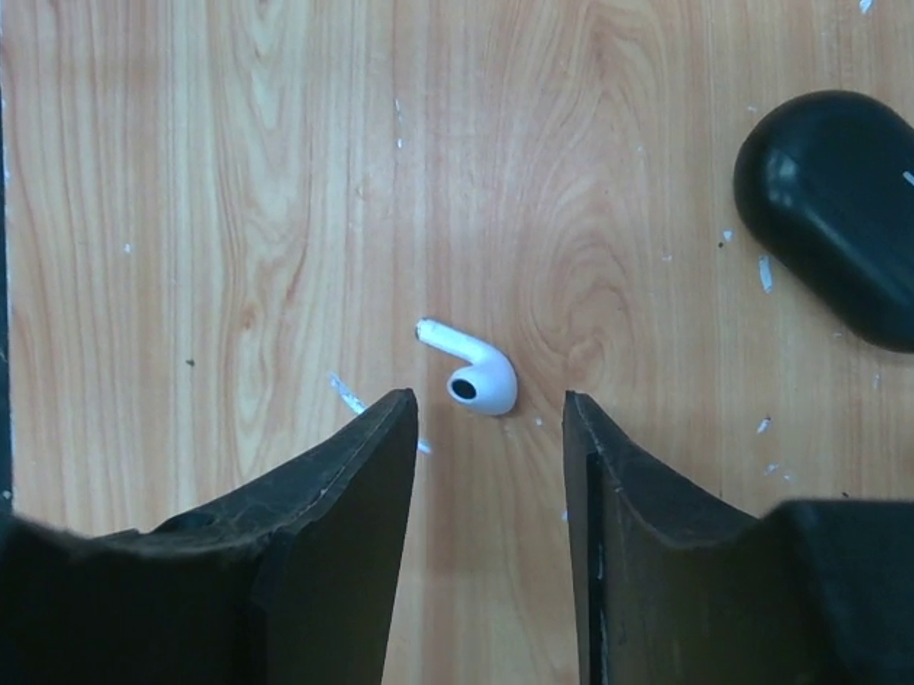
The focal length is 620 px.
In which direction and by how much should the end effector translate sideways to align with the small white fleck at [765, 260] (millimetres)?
70 mm right
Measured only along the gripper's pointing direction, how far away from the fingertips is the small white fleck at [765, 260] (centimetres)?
3.2 cm
